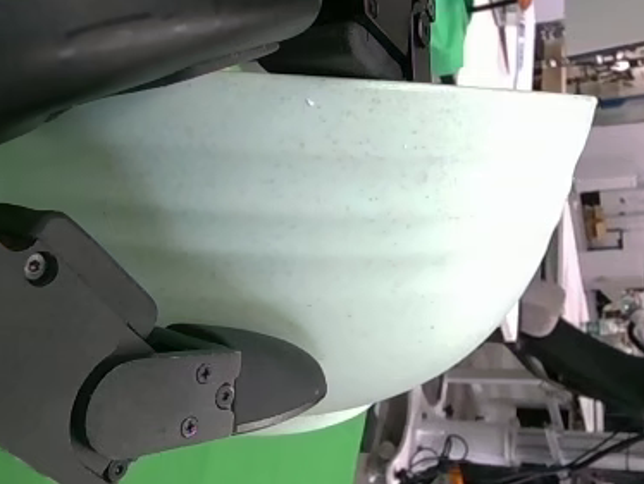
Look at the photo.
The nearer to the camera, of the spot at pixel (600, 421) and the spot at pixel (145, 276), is the spot at pixel (145, 276).
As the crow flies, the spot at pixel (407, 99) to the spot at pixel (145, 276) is 7.3 centimeters.
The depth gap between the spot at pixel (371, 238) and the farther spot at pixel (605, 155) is 609.6 centimeters.
